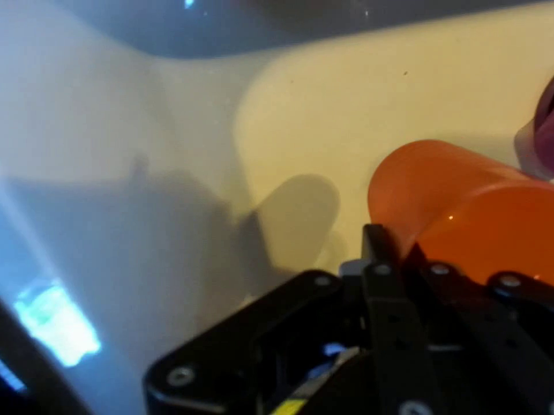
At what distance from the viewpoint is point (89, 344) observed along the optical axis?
49.8 cm

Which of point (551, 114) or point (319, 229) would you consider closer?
point (551, 114)

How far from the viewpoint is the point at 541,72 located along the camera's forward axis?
0.302 metres

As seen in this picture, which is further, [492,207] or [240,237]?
[240,237]

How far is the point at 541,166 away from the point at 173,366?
358mm

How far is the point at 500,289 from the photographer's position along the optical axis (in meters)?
0.114

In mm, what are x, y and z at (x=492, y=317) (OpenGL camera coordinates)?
(50, -25, -94)

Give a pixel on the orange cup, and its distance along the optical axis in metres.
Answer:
[512, 236], 0.178 metres

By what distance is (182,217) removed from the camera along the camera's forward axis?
0.396 meters

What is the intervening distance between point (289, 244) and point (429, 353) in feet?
1.046

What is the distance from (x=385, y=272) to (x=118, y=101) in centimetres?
28.6

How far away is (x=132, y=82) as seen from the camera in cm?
33.2

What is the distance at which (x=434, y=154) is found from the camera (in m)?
0.181

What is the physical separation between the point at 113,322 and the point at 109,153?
20.6 cm

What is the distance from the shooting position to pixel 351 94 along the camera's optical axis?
1.059 ft

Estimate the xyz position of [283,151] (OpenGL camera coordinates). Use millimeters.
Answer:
(6, 47, -352)

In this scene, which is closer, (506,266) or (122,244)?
(506,266)

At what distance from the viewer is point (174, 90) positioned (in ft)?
1.093
